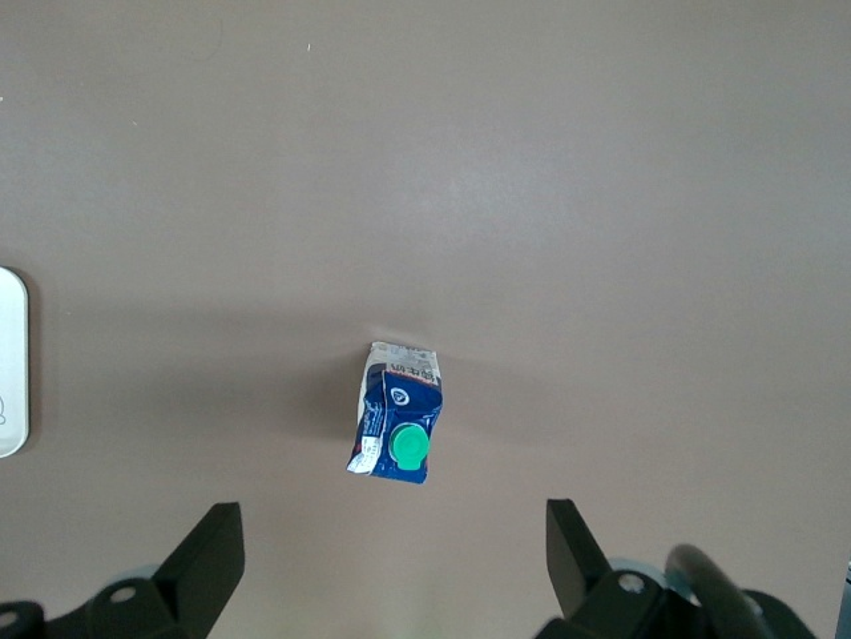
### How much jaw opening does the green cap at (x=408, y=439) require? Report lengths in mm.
It measures about 31 millimeters.

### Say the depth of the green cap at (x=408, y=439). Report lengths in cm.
I'd estimate 41.3 centimeters.

